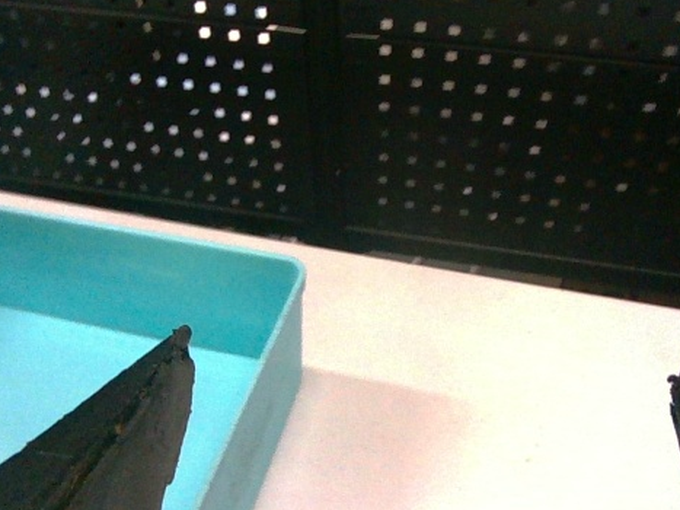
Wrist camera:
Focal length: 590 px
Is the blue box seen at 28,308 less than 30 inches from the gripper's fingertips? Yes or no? Yes.
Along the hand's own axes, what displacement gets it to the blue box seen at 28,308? Left by 11.1 inches, then down by 8.1 inches, then forward by 10.6 inches.
